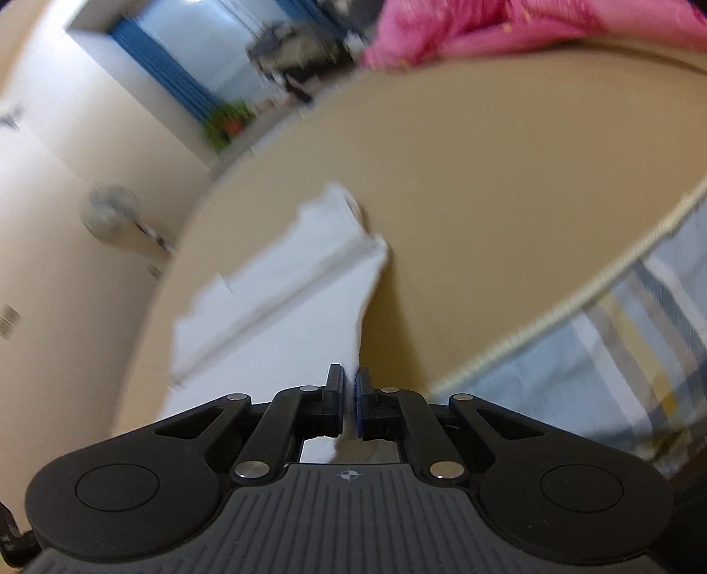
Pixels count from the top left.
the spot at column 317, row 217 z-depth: 0.580 m
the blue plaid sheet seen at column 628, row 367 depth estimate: 0.189 m
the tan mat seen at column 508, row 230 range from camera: 0.330 m
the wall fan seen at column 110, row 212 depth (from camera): 1.761 m
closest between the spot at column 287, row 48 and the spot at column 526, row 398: the spot at column 526, row 398
